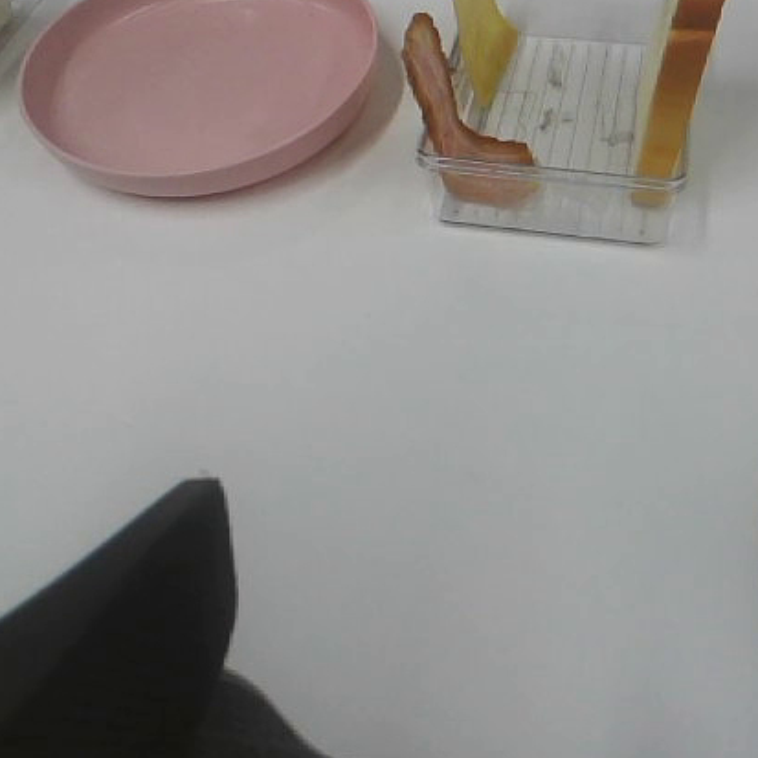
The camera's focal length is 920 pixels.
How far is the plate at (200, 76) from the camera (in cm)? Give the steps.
True size ~ 19.8 cm
Edges: (22, 107), (377, 47)
Size in pixels = sqrt((377 - 22)**2 + (107 - 47)**2) = 360 px
Distance from the camera = focal length * true size / size in pixels = 920 * 19.8 / 360 = 50.6 cm
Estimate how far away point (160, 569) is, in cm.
9.6
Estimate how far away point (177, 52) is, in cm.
57.3
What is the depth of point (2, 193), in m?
0.51
